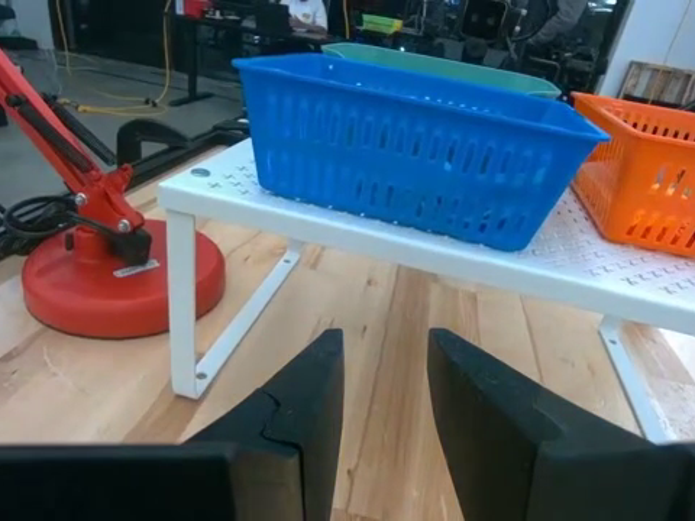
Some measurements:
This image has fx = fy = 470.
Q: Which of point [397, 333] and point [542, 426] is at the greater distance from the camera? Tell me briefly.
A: Point [397, 333] is the more distant one.
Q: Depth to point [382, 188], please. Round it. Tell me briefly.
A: It's about 21 cm away.
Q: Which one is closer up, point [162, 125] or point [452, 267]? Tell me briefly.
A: Point [452, 267] is in front.
